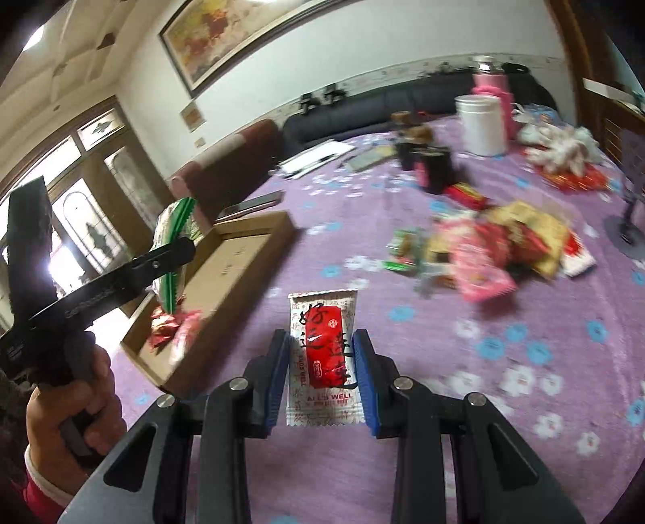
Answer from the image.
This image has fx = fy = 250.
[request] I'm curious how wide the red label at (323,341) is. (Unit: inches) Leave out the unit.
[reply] 0.8
